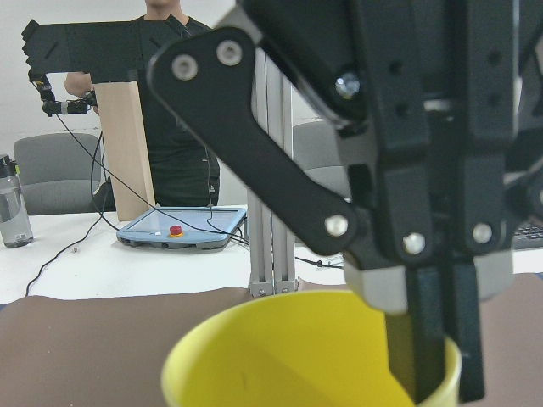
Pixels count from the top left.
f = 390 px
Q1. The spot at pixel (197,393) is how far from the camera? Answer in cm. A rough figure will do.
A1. 13 cm

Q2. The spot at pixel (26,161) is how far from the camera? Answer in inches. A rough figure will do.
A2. 81 in

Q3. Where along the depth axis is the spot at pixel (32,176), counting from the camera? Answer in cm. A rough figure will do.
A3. 209 cm

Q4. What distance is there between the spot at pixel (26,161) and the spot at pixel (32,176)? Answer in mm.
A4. 84 mm

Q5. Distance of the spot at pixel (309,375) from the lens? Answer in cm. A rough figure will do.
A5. 16 cm

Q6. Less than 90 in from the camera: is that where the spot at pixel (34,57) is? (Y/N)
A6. Y

